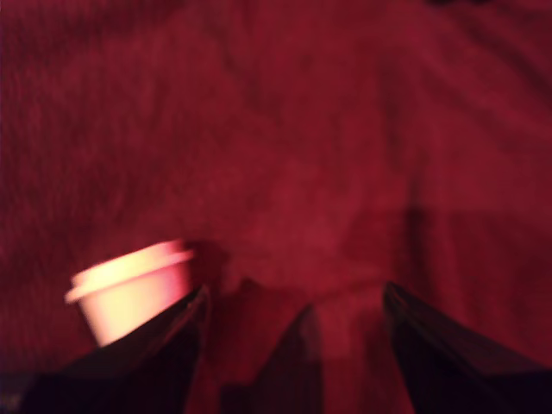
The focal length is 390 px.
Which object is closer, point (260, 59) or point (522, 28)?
point (260, 59)

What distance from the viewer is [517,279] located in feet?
0.621

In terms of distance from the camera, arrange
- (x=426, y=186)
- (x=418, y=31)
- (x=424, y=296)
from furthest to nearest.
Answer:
1. (x=418, y=31)
2. (x=426, y=186)
3. (x=424, y=296)

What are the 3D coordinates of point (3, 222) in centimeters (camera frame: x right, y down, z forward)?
(-10.1, 0.4, 14.4)

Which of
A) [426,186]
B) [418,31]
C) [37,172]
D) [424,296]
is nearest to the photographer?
[37,172]

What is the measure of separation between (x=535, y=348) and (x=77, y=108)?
22.9cm

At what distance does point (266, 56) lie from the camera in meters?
0.199

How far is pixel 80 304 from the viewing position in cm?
14.0

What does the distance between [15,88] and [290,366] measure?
159 millimetres

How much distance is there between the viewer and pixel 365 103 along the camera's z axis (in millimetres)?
205

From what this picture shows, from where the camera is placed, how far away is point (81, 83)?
0.170 meters

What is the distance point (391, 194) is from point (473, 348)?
0.113 metres

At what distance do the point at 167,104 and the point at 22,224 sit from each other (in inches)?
3.01

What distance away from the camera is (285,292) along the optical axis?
0.525 feet

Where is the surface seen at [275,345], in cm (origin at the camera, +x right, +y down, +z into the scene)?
(-0.1, 5.3, 15.2)

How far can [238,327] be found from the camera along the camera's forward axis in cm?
15.1

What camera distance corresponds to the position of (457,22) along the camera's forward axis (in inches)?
9.59

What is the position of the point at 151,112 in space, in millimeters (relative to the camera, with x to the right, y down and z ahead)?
(-57, -44, 174)

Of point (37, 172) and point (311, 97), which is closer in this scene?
point (37, 172)

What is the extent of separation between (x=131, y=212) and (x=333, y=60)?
0.131 metres

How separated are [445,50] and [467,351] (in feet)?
0.669

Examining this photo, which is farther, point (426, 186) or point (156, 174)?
point (426, 186)

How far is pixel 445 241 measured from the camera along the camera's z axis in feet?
0.614
